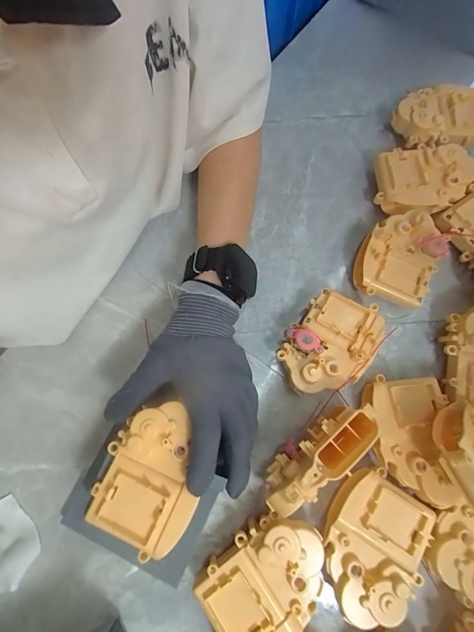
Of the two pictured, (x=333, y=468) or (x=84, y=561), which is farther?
(x=84, y=561)

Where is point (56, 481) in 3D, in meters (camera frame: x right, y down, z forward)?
(-0.157, 0.144, 0.279)

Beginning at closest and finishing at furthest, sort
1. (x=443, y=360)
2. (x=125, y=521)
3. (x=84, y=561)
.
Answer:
1. (x=125, y=521)
2. (x=84, y=561)
3. (x=443, y=360)

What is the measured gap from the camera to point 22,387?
0.297 m

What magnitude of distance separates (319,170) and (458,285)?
0.657 feet

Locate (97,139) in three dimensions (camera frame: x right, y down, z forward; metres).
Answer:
(-0.093, -0.117, 0.213)

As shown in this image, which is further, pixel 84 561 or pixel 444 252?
pixel 444 252

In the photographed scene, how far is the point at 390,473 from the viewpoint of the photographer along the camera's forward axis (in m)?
0.265

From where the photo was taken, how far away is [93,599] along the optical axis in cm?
25.7

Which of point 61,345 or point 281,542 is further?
point 61,345

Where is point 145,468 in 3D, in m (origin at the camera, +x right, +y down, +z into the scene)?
(-0.066, 0.111, 0.233)

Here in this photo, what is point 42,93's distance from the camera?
0.564 ft

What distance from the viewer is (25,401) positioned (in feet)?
0.965

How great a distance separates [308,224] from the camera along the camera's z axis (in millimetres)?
352

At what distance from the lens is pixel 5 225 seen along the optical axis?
19.5 centimetres

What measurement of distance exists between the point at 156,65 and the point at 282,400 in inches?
11.45

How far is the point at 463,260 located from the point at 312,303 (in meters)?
0.177

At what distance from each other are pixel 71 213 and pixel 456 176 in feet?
1.193

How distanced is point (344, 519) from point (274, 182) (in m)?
0.335

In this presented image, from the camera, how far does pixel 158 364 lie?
0.818ft

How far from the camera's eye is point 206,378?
0.244m

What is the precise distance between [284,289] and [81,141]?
0.211 metres

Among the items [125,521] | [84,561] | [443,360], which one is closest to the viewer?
[125,521]
